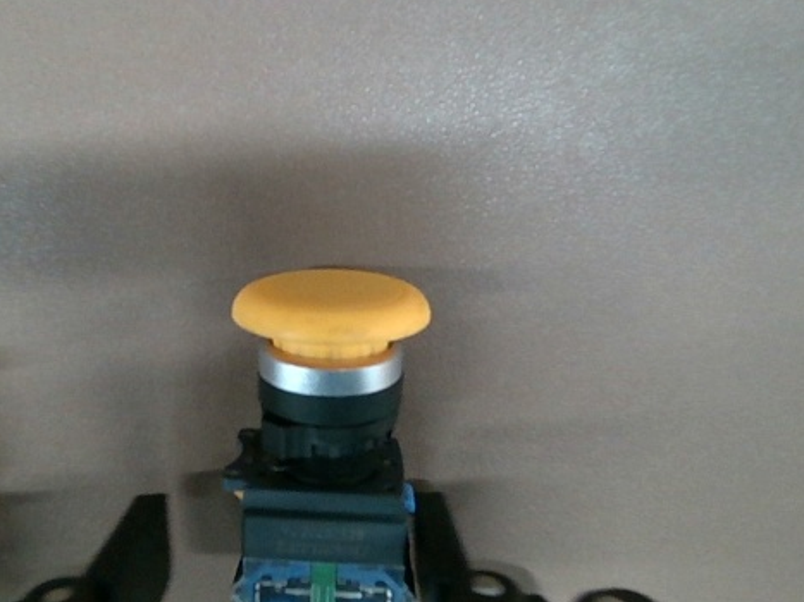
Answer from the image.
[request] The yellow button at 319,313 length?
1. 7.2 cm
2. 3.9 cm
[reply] 2. 3.9 cm
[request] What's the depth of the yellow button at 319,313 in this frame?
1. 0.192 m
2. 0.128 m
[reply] 2. 0.128 m
